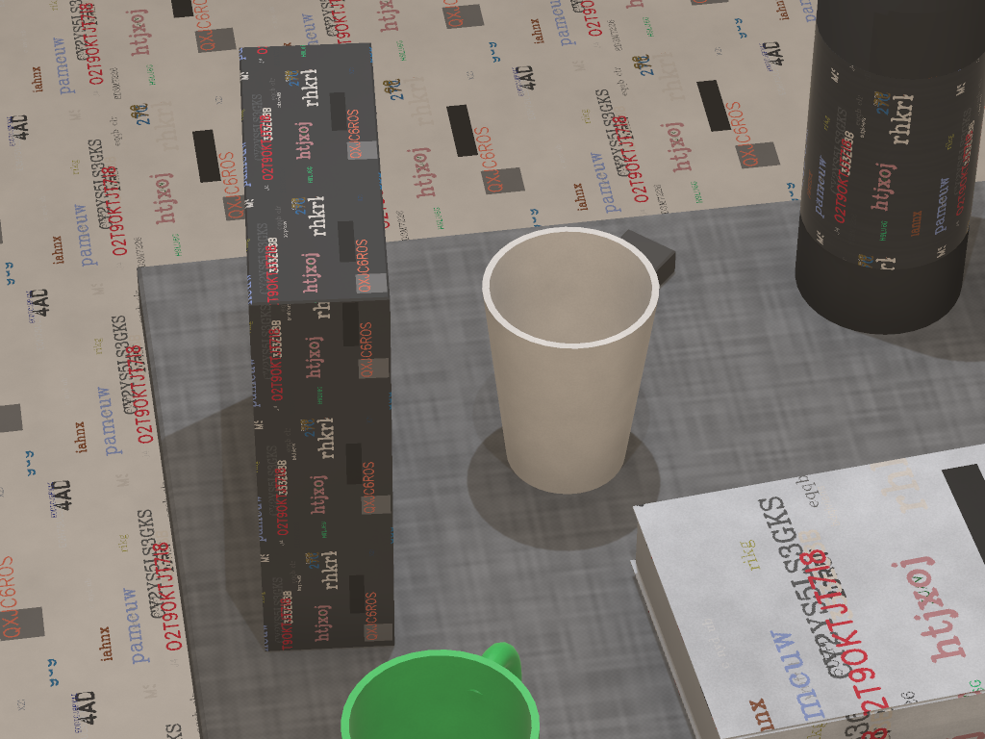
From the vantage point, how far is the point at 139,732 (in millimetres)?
2451

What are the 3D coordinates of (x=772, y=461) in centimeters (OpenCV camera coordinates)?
(12.2, 4.0, 173.4)

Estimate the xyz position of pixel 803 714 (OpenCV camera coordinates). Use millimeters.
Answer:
(124, 137, 1586)

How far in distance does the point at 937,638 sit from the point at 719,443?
0.17 meters

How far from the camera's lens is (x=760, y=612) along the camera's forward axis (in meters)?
1.62

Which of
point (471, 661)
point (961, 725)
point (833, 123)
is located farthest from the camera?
point (833, 123)

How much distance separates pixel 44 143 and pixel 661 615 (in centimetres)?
127.1

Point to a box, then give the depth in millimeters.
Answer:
(318,344), 1531 millimeters

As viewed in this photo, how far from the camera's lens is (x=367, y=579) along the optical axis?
1.63m

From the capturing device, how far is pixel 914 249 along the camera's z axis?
175.6 centimetres

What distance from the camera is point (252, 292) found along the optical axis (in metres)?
1.52

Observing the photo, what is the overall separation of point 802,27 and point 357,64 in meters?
1.36

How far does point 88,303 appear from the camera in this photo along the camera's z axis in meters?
2.72

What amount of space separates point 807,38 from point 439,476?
4.142 ft

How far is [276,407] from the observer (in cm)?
155.3

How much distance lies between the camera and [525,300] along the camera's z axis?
170.7cm

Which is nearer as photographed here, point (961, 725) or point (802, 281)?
point (961, 725)

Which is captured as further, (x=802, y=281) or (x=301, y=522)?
(x=802, y=281)
